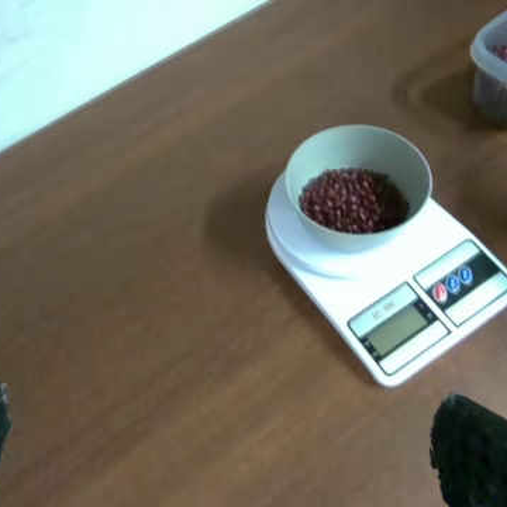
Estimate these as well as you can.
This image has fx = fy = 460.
1. Tell me whether the jaws would still fall short of the scale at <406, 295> once pushed 10 centimeters along their axis. (Y/N)
Y.
2. Tool tip moves 70 centimeters along its heading. Still short of the bowl at <365, 147> afterwards? (Y/N)
N.
3. Sideways distance, fingertips to the bowl at <365, 147>? Answer in a sentence.
It comes to 12.8 centimeters right.
4. sideways move needed to align with the scale? Tell me briefly.
About 15.5 centimeters right.
